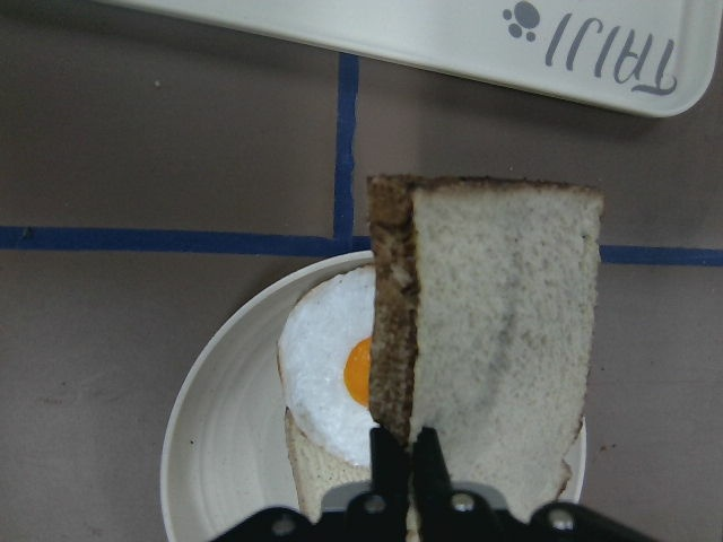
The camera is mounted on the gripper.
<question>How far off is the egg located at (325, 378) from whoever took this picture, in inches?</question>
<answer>9.1 in.</answer>
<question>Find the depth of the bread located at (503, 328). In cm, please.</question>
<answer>About 15.6 cm from the camera.</answer>
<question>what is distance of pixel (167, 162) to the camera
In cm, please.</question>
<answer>Around 24.0 cm.</answer>
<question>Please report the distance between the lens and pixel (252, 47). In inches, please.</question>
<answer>Its depth is about 9.6 in.</answer>
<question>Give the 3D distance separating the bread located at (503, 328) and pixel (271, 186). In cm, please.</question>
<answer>Just about 13.9 cm.</answer>
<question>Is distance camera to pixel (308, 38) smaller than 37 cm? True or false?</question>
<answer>True.</answer>
